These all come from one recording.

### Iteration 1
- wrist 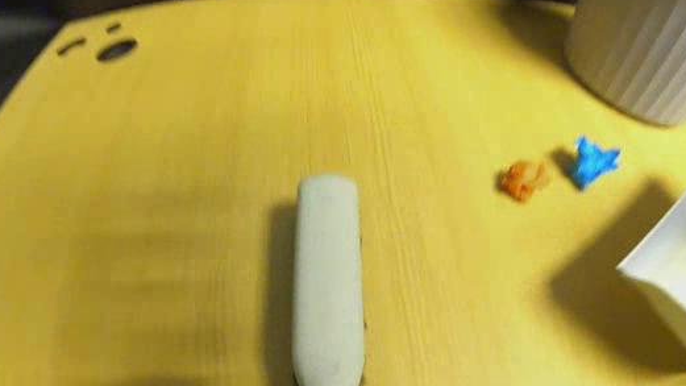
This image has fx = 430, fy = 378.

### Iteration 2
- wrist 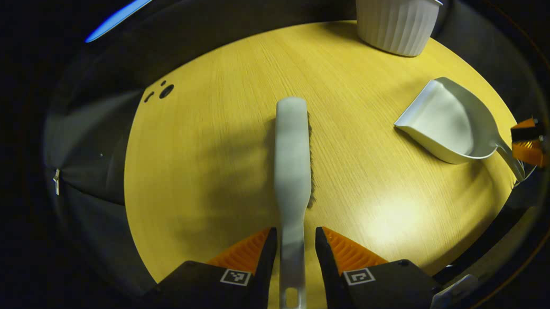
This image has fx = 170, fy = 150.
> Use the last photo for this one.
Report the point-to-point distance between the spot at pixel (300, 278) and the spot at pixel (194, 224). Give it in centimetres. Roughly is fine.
Looks like 15 cm.
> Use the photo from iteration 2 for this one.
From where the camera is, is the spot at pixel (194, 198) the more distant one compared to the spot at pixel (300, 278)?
yes
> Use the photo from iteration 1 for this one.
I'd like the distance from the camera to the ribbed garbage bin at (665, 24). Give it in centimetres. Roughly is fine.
Depth: 26 cm.
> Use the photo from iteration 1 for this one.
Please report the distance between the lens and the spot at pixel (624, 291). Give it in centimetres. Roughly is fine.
It's about 24 cm away.
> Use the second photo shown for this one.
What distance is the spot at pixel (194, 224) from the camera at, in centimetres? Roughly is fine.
19 cm or so.
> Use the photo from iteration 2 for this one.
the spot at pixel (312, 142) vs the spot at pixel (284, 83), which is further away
The more distant is the spot at pixel (284, 83).
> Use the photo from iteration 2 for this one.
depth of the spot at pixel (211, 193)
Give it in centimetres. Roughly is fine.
Its depth is about 20 cm.
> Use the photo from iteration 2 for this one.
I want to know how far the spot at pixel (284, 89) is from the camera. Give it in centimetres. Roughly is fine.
It's roughly 23 cm from the lens.
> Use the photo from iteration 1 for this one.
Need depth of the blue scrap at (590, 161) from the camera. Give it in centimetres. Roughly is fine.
29 cm from the camera.
